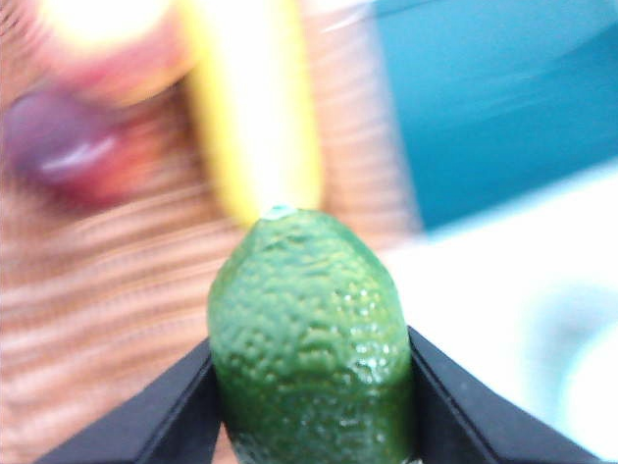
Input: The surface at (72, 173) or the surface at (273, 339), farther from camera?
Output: the surface at (72, 173)
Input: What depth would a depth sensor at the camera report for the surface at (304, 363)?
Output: 8.6 centimetres
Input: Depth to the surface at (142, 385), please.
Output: 23.8 centimetres
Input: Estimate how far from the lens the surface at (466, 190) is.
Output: 31.5 centimetres
